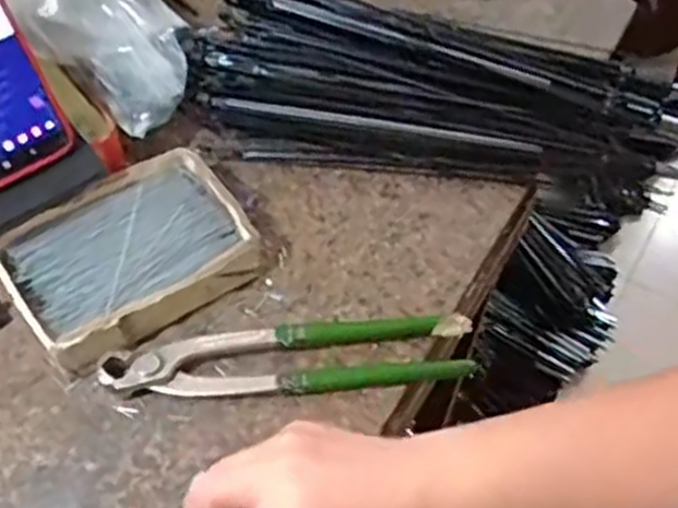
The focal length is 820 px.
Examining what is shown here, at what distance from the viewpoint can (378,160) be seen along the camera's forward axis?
534mm

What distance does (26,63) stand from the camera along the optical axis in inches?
16.86

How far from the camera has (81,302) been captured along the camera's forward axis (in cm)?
44.0

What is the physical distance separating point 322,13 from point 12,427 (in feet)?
1.06

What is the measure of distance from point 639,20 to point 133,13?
1282mm

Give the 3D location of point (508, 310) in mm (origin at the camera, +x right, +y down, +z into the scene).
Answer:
(248, 83, 1192)

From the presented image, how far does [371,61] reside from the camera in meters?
0.54

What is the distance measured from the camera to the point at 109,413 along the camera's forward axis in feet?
1.43

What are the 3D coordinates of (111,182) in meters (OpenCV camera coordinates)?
(-0.130, -0.040, 0.471)

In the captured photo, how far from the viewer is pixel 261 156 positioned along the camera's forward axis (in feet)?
1.76

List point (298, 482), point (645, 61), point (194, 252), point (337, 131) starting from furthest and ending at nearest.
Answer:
1. point (645, 61)
2. point (337, 131)
3. point (194, 252)
4. point (298, 482)

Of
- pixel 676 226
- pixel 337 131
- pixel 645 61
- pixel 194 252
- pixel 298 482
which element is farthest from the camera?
pixel 645 61

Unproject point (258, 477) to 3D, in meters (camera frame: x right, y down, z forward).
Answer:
(-0.036, 0.100, 0.359)

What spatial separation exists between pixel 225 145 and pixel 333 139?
0.07 metres

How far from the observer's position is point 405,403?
1.517ft

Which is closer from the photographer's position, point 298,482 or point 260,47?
point 298,482

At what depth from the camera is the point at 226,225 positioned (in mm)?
480

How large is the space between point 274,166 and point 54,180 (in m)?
0.14

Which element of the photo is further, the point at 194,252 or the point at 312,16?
the point at 312,16

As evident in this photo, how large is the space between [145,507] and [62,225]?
0.547 feet

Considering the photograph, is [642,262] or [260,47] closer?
[260,47]

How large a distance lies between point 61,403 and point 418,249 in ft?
0.74

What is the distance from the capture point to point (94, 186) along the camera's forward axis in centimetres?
46.8
